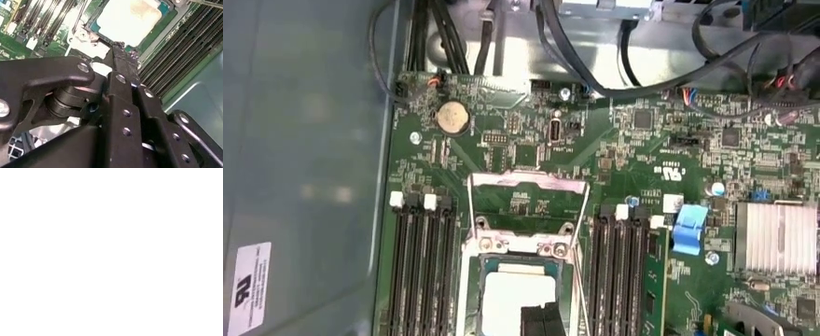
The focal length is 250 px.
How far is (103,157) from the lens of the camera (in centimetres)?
6.9

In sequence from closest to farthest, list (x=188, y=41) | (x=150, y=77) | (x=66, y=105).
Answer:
(x=66, y=105), (x=188, y=41), (x=150, y=77)

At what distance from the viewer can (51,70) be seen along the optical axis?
9.9 centimetres

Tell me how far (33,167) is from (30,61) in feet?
0.156

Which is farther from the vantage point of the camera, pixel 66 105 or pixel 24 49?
pixel 24 49

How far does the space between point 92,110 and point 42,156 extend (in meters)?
0.051

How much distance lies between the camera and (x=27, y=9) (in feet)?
0.677

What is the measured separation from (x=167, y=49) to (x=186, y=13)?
1.38 inches

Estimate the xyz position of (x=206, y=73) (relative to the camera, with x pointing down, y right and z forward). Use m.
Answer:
(-0.010, 0.089, 0.242)

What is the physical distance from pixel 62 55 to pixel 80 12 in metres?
0.047

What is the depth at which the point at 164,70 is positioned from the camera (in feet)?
0.807

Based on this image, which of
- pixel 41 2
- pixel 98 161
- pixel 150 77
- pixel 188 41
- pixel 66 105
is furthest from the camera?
pixel 150 77

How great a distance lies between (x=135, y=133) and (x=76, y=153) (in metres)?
0.022

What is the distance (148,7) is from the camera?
0.205 metres

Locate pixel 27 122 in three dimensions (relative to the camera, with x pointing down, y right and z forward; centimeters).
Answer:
(1.5, -3.3, 9.7)

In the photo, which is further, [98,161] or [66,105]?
[66,105]

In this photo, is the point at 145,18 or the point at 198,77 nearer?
the point at 145,18

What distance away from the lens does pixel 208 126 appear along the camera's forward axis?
21.1 cm

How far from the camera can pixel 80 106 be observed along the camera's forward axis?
11.2 centimetres

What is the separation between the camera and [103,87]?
0.391ft

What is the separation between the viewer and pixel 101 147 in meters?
0.075

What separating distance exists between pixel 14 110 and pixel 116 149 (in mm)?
31

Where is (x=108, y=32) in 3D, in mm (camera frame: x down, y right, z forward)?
(-44, -3, 216)
